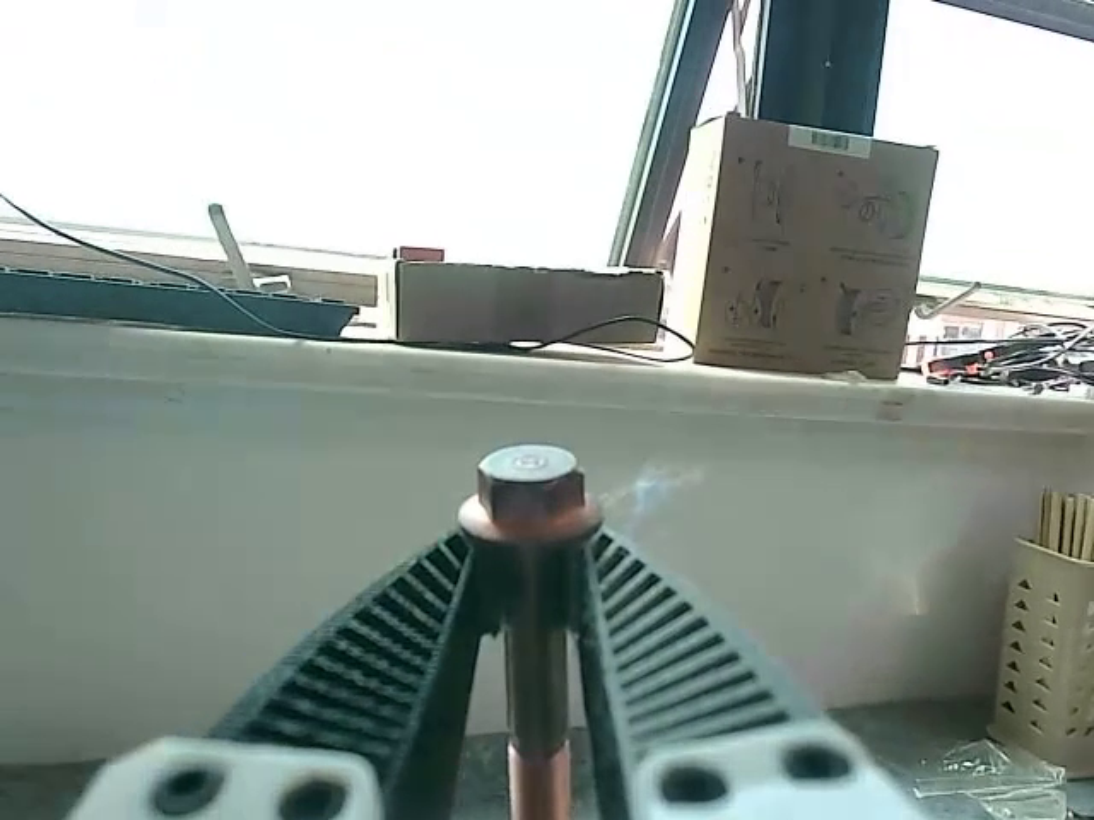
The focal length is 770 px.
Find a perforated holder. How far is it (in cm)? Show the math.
Location: (1046, 658)
Endpoints: (1041, 547), (1041, 757)
Size in the image = 757 - 547 = 210 px
Real size ~ 15.1 cm
Depth = focal length * real size / size in the image = 770 * 15.1 / 210 = 55.4 cm
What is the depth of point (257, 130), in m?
0.77
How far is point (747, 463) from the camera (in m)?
0.57
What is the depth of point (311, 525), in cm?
48.7
